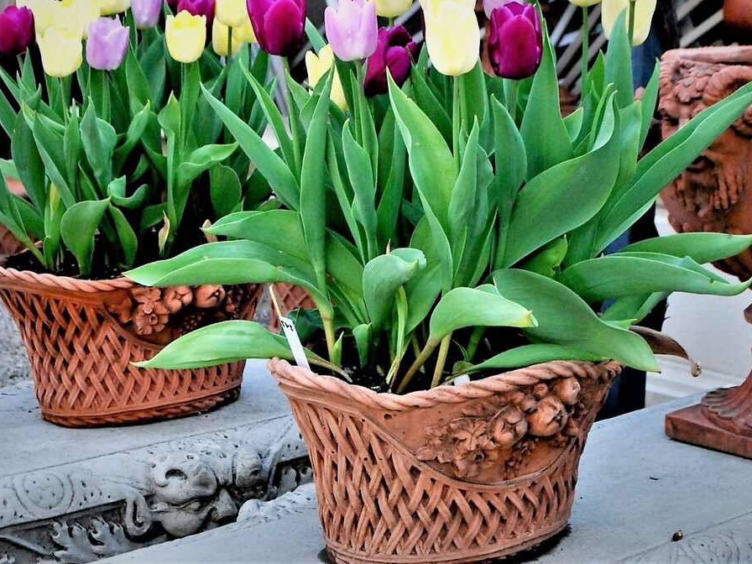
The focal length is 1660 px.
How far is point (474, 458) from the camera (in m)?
1.48
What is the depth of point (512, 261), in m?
1.51
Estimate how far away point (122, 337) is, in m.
1.95
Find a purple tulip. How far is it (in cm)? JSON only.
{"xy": [278, 17], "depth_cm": 145.7}
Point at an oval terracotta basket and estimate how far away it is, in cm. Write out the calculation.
Pixel: (113, 341)
Opposite edges: (14, 322), (244, 365)
Apparent size = √((244 - 14)² + (365 - 322)²) = 234 px
Real size ≈ 27.5 cm
Distance = focal length × real size / apparent size = 1660 × 27.5 / 234 = 195.1 cm
